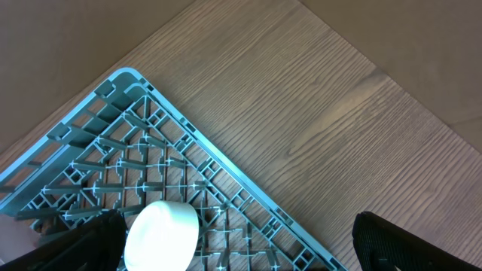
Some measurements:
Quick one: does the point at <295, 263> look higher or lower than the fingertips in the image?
The point at <295, 263> is lower in the image.
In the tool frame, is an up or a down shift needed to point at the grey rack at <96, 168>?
Shift down.
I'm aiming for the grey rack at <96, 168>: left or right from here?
Left, judging by the image.
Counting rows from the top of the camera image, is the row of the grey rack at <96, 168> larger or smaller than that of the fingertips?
The row number is smaller for the grey rack at <96, 168>.
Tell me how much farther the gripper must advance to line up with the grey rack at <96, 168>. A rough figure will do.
Something like 30cm.
